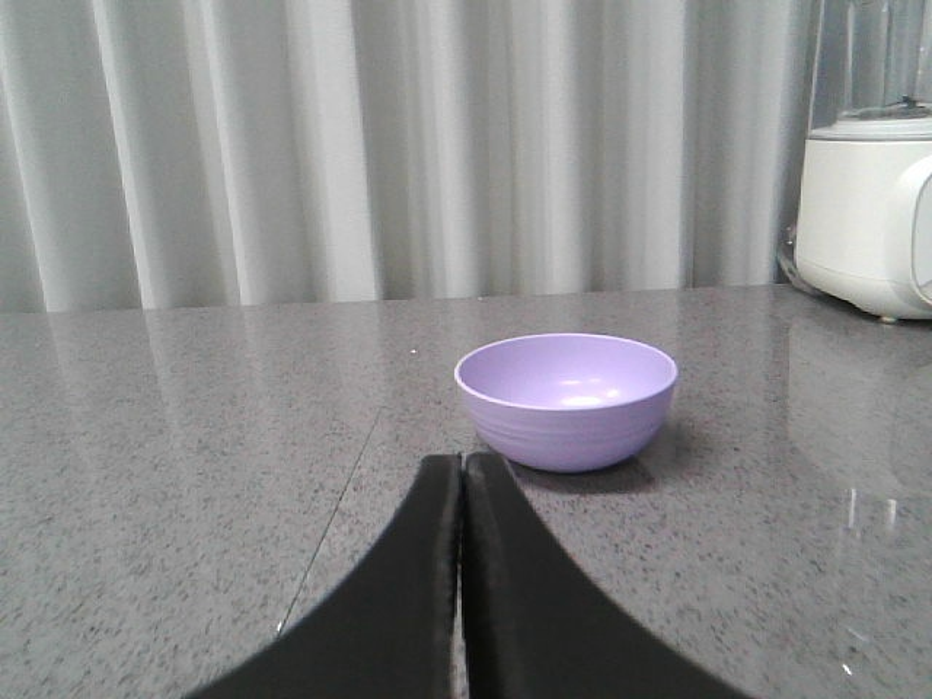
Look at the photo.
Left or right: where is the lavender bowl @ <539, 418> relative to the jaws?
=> I'd say right.
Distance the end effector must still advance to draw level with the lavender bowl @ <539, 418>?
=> Close to 0.234 meters.
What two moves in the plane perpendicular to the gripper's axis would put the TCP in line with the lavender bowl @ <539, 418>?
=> Move the gripper 0.041 meters right and 0.111 meters down.
